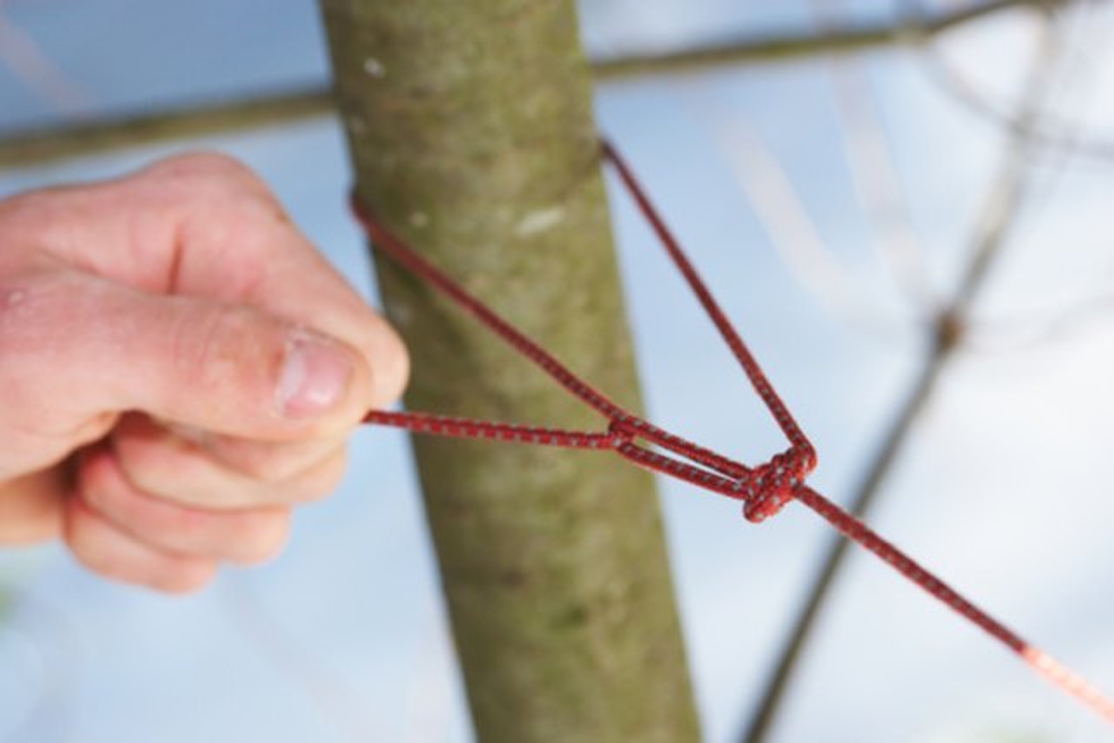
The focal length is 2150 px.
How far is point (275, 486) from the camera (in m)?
0.520
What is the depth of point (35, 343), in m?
0.465
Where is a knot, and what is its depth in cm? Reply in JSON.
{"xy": [777, 482], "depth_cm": 42.5}
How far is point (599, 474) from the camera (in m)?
0.534
